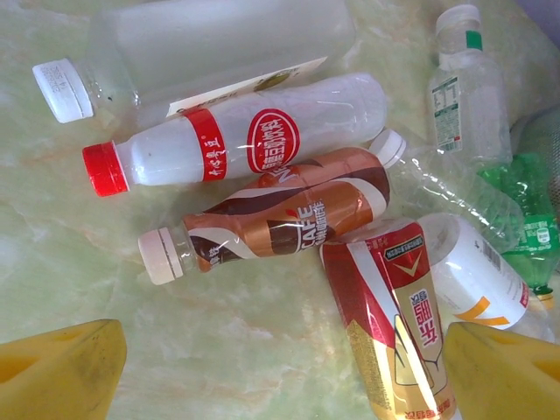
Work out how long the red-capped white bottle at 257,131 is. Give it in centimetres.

Roughly 20 centimetres.

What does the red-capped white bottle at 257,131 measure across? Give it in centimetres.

I'd say 5 centimetres.

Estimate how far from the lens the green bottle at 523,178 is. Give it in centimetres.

About 34 centimetres from the camera.

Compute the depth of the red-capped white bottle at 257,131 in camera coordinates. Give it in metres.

It's roughly 0.21 metres from the lens.

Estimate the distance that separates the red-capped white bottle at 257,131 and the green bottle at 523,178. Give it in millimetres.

~288 millimetres

